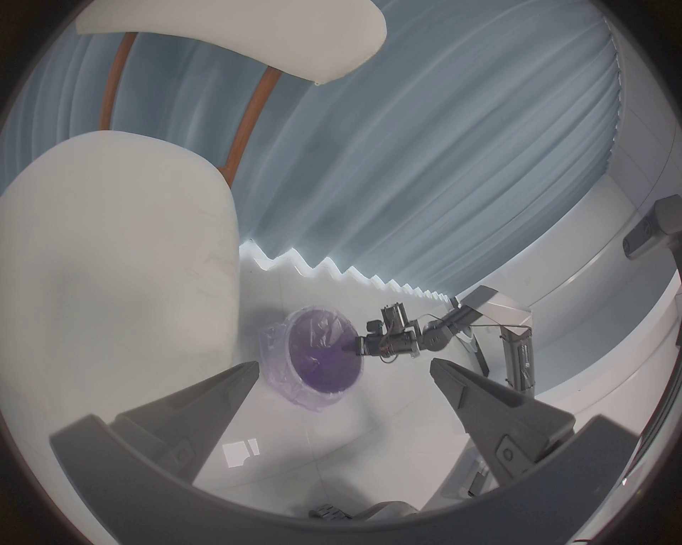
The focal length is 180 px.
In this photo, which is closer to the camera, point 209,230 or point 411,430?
point 209,230

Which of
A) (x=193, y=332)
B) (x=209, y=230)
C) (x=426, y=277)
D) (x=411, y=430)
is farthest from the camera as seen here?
(x=426, y=277)

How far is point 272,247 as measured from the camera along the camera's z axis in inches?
27.69

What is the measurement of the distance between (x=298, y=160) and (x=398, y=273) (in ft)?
3.138

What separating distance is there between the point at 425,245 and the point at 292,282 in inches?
30.17

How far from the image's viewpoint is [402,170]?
1.775 feet

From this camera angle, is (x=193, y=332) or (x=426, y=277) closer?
(x=193, y=332)

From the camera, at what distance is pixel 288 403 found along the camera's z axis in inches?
19.22

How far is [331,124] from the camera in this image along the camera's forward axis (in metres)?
0.419

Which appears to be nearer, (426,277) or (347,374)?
(347,374)

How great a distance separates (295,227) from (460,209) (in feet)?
2.626

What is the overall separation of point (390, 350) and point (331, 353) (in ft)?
0.540

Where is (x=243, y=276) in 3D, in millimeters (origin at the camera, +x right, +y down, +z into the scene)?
(-378, 13, 664)

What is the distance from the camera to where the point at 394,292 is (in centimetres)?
133.6

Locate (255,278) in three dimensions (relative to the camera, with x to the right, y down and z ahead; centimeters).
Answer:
(-34.1, 2.2, 68.9)

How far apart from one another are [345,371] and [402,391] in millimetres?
595

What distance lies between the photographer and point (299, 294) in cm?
78.8

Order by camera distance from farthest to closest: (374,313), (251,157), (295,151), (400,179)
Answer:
(374,313) > (400,179) > (295,151) > (251,157)

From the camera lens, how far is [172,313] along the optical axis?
0.357 ft

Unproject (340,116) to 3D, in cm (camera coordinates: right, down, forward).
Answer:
(-0.1, -42.0, 40.0)

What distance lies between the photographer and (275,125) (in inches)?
13.60

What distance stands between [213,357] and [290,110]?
1.556 feet

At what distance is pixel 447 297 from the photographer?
6.799 ft
